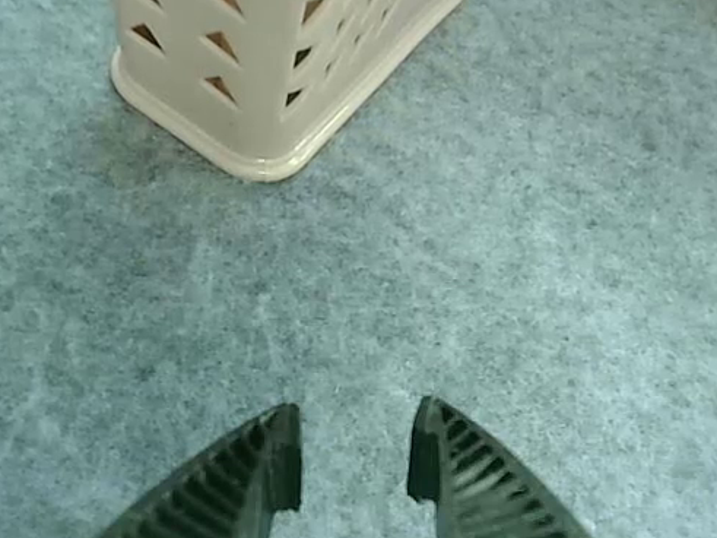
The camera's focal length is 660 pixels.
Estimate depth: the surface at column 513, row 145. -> Close to 9.5 in.
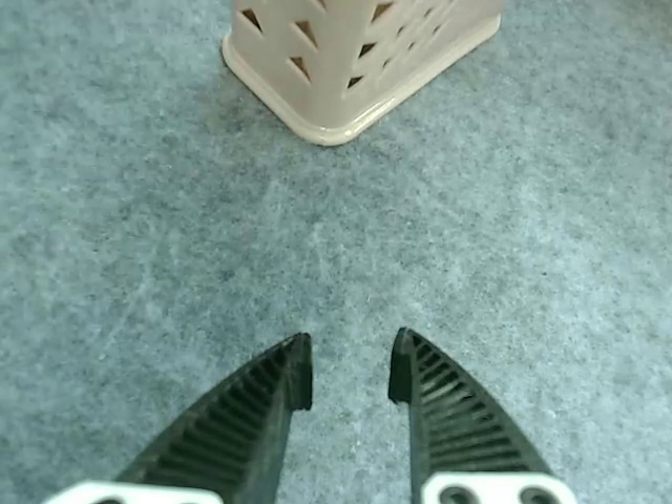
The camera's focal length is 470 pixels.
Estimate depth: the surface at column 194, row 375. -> Close to 6.0 in.
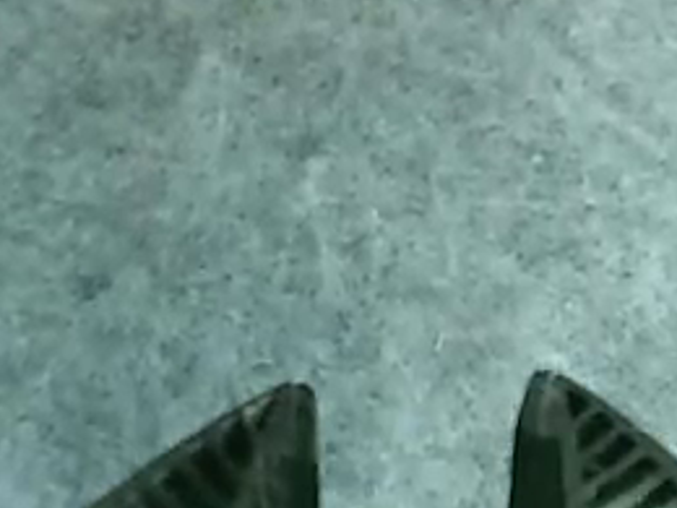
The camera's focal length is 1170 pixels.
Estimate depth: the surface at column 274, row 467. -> Close to 4.6 in.
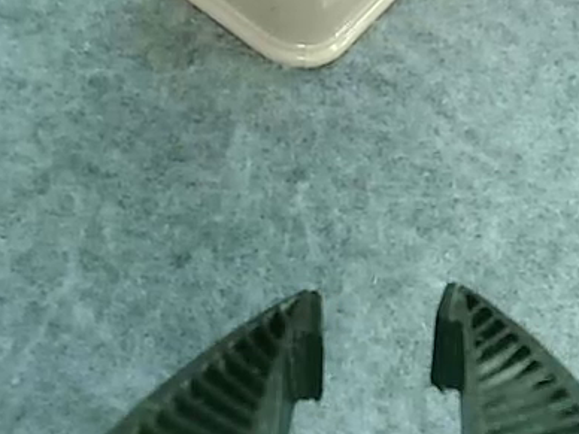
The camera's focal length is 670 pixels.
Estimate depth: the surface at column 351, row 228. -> Close to 7.4 in.
